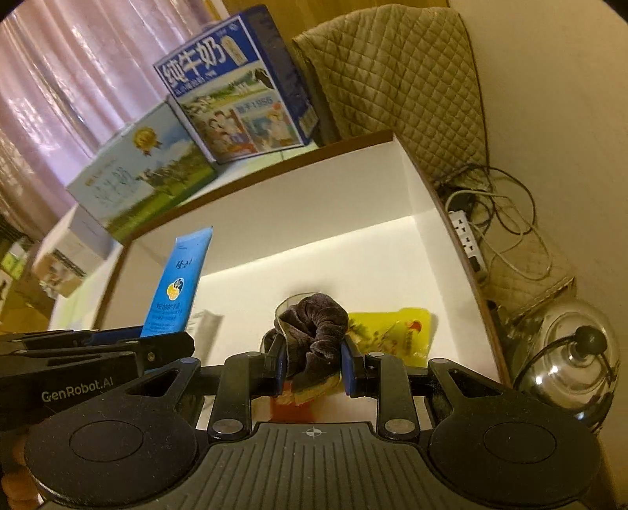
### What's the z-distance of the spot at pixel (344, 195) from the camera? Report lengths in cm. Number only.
29.9

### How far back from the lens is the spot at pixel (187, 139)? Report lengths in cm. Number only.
47.7

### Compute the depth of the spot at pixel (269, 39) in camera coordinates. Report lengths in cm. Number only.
36.8

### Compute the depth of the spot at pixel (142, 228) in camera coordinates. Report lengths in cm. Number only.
32.3

